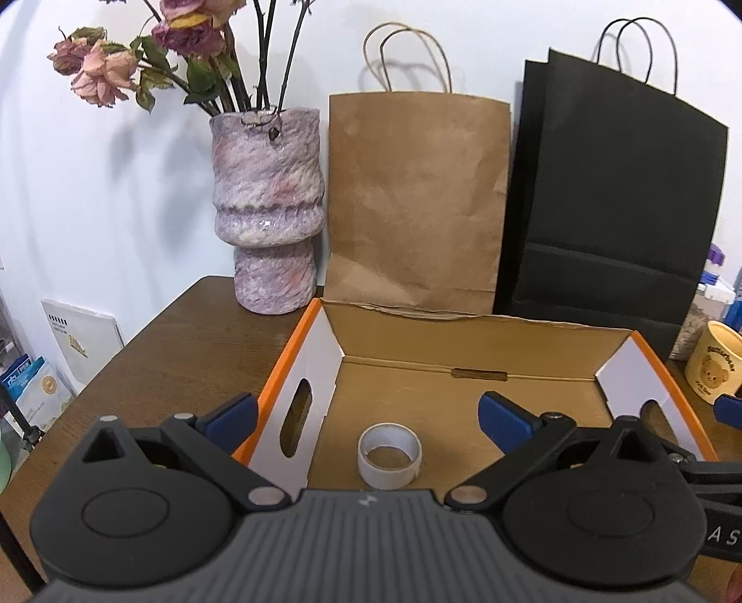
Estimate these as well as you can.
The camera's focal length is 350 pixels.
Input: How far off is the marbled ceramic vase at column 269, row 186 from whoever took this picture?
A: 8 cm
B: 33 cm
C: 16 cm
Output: B
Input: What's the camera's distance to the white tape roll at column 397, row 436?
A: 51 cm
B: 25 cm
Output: B
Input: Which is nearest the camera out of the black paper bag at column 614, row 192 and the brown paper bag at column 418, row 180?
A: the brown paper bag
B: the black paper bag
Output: B
